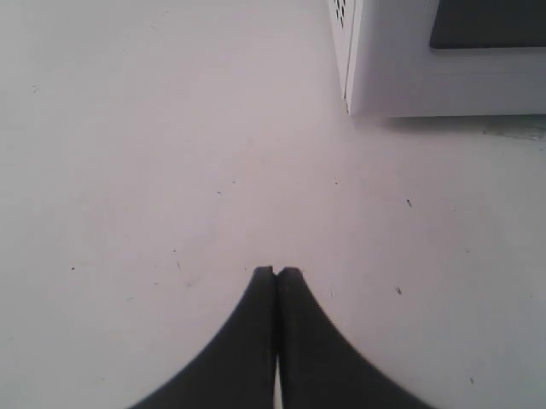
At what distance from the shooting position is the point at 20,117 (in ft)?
1.199

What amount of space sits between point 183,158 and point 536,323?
0.248m

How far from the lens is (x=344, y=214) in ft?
0.917

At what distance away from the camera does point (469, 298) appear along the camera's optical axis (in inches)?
9.15

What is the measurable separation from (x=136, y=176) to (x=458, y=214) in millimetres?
225

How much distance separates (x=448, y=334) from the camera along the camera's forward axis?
217 millimetres

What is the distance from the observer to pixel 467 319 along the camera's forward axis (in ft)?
0.733

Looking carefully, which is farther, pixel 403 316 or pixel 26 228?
pixel 26 228

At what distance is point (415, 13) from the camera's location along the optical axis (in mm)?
255

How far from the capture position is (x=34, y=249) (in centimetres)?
25.8

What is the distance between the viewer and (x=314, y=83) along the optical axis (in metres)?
0.409

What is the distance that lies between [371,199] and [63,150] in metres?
0.238

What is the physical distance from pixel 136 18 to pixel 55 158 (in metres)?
0.279

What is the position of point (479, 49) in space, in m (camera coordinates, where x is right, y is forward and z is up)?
(0.136, 0.276, 0.089)

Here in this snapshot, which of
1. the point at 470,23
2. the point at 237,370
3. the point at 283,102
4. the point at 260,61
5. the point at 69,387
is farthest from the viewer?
the point at 260,61

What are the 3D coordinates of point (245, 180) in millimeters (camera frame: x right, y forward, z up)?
(-19, 305, 4)

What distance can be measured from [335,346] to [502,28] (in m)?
0.263

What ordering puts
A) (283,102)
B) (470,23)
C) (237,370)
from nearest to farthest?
(237,370) → (470,23) → (283,102)

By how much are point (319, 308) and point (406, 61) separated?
23.3cm

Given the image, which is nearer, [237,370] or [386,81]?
[237,370]

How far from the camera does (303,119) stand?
363 mm

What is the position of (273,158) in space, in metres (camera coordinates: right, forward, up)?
(0.001, 0.324, 0.021)
